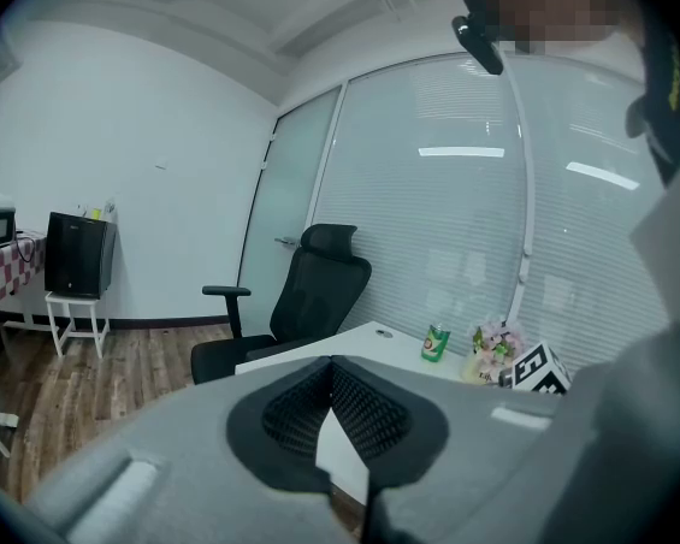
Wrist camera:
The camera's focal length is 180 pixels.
Which object has the greater depth, the point at (275, 319) or the point at (445, 206)?

point at (275, 319)

which is deeper the point at (321, 306) or the point at (172, 340)

point at (172, 340)

How far does the camera sit from the point at (485, 382)? Use cm. Digits only.

37.0

For the log: distance between the point at (275, 319) and the point at (445, 206)? Use cm. Digits only.

102.5

